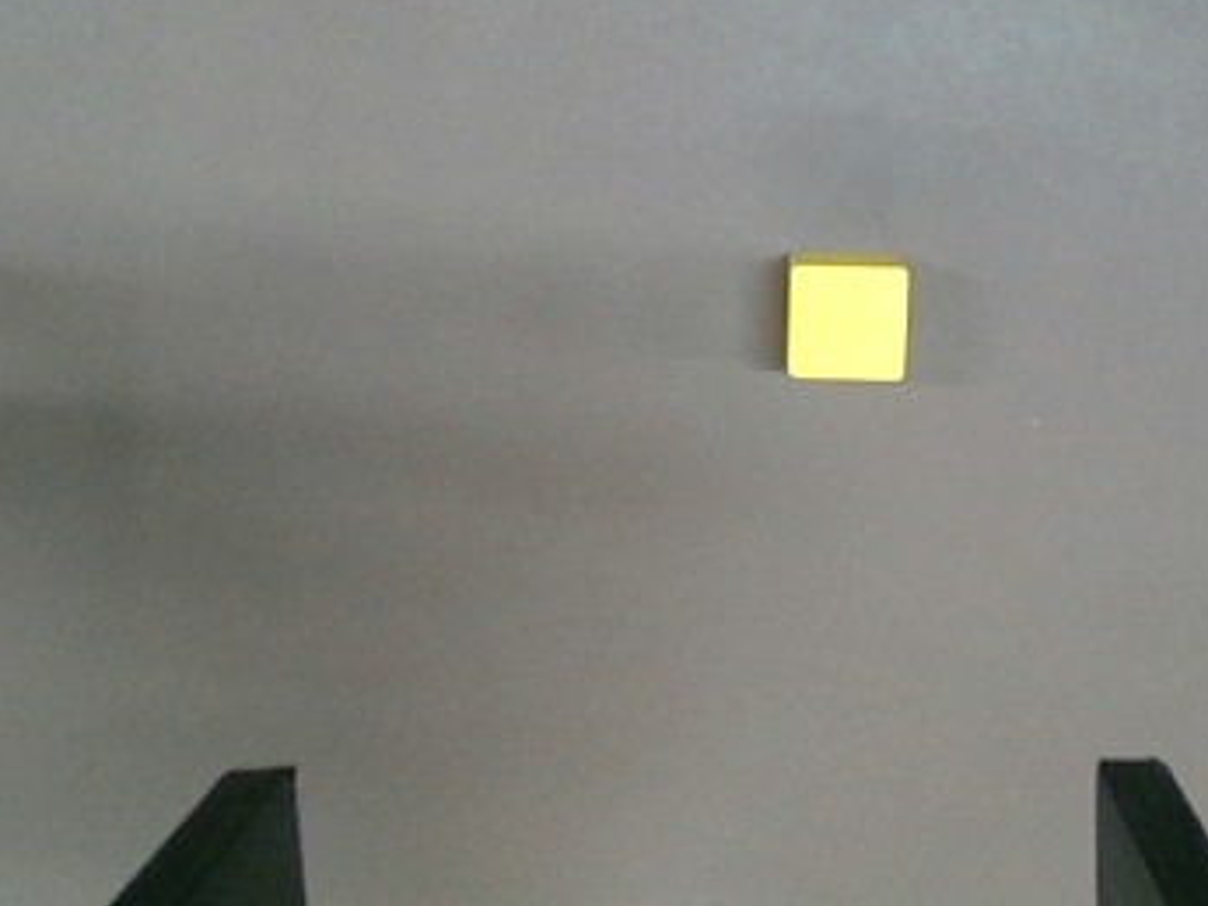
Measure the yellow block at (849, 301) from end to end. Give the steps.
True size: about 5.3 cm
Opposite edges: (849, 257), (849, 379)
Apparent size = 379 - 257 = 122 px
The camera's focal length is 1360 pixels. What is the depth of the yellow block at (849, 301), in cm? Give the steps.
Depth = focal length * true size / apparent size = 1360 * 5.3 / 122 = 59.1 cm
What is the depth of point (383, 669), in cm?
64.1
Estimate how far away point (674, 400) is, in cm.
62.6
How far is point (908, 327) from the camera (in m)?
0.625
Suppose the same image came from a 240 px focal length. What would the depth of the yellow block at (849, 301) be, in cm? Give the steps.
Depth = focal length * true size / apparent size = 240 * 5.3 / 122 = 10.4 cm
